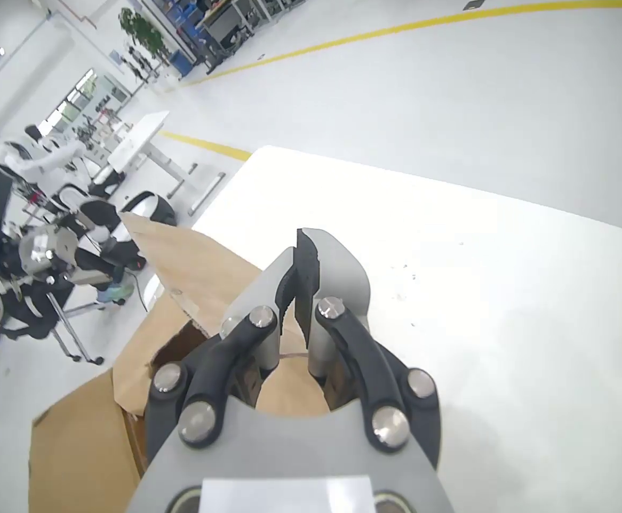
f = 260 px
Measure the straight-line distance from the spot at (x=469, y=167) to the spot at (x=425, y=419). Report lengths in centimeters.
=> 127.1
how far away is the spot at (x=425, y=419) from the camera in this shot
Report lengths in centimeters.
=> 6.4
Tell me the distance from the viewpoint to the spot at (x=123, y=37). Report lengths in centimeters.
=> 446.1
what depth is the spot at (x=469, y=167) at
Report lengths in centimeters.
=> 107.8
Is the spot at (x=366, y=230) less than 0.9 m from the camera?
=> yep
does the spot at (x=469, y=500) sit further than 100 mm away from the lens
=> yep
